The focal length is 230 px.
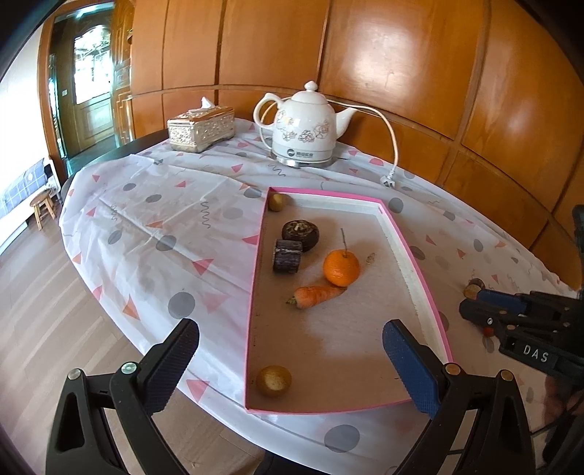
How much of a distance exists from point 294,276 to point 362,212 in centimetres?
18.3

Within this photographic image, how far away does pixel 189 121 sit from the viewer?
446mm

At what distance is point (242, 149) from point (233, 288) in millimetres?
429

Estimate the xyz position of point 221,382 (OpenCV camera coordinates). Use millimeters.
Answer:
(-63, 116, 173)

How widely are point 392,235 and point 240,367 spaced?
26.4 centimetres

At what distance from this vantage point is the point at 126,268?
231 millimetres

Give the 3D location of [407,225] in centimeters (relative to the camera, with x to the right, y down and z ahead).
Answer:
(21.0, -5.2, 36.0)

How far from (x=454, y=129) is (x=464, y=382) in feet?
1.905

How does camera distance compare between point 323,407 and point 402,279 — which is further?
point 402,279

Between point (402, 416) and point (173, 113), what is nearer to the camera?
point (402, 416)

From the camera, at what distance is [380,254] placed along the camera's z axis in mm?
293

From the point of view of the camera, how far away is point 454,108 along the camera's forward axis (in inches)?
13.34

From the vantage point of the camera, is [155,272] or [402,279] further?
[402,279]

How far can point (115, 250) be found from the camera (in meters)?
0.247

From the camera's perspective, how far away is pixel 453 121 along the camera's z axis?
361 millimetres

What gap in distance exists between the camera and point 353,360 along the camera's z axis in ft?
0.609

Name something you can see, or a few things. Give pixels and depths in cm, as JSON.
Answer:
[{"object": "tissue box", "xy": [201, 128], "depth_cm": 47.2}, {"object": "white electric kettle", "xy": [305, 128], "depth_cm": 41.4}, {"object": "carrot", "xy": [316, 295], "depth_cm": 21.5}, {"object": "pink-rimmed tray", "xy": [377, 323], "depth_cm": 21.6}]

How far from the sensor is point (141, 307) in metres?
0.211
